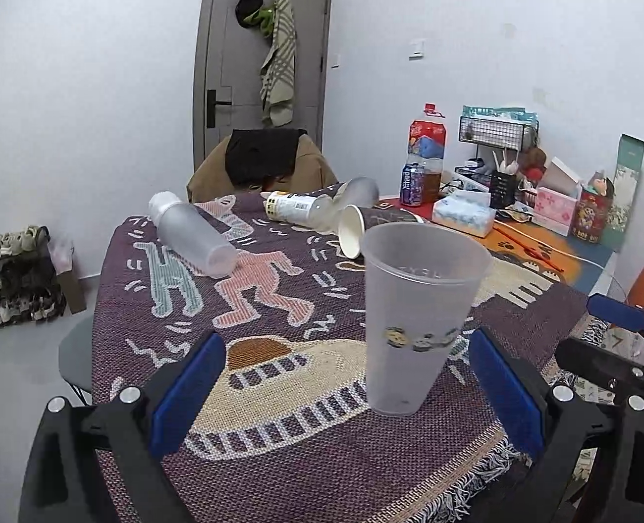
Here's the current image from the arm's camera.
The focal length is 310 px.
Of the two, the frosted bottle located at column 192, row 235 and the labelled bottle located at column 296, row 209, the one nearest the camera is the frosted bottle.
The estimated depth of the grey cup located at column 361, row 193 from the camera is 66.4 centimetres.
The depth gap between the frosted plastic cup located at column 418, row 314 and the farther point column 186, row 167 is 151.0 centimetres.
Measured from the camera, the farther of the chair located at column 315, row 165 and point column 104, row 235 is point column 104, row 235.
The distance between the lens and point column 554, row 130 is 75.8 centimetres.
